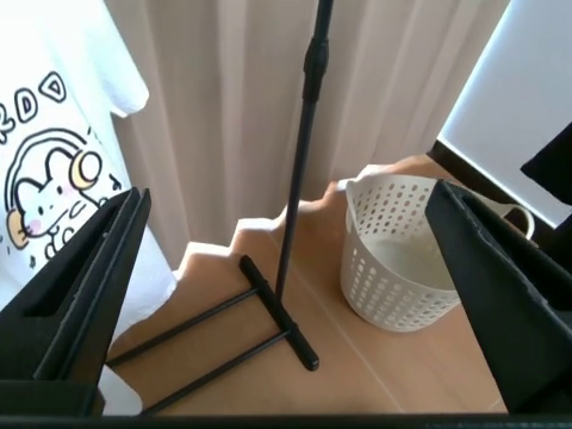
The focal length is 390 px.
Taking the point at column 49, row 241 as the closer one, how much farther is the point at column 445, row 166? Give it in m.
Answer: 1.16 m
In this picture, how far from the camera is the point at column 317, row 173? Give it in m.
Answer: 1.34 m
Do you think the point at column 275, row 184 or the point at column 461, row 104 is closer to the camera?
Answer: the point at column 275, row 184
